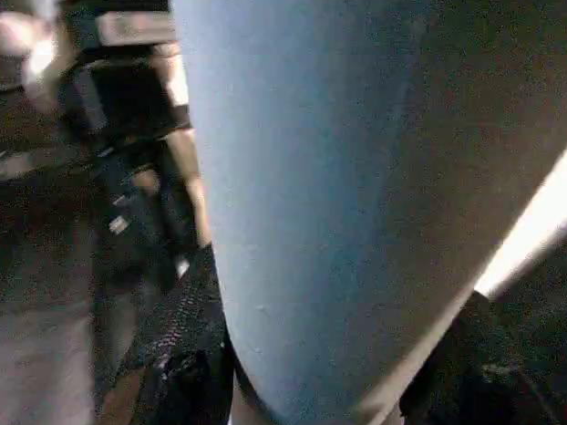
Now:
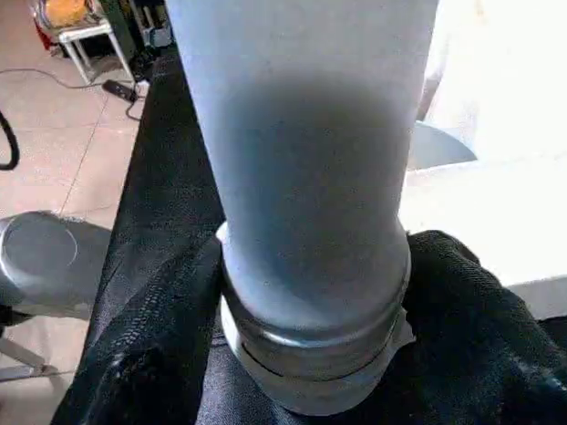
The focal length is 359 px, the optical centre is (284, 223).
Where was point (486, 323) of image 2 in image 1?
on the gripper
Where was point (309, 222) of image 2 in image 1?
moved
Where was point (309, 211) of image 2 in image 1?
moved
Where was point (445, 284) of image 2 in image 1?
on the gripper
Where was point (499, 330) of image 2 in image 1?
on the gripper
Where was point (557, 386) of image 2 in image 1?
on the gripper
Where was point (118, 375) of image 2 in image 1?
on the gripper
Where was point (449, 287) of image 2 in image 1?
on the gripper
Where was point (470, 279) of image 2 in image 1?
on the gripper
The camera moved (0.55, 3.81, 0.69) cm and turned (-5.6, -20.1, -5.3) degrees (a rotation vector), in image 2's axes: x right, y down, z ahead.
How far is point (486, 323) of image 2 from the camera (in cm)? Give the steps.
In image 1: it moves with the camera, so can't triangulate
Estimated depth ≈ 6.8 cm
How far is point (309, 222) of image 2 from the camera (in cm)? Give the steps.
In image 1: it moved, so can't triangulate
Estimated depth ≈ 6.6 cm
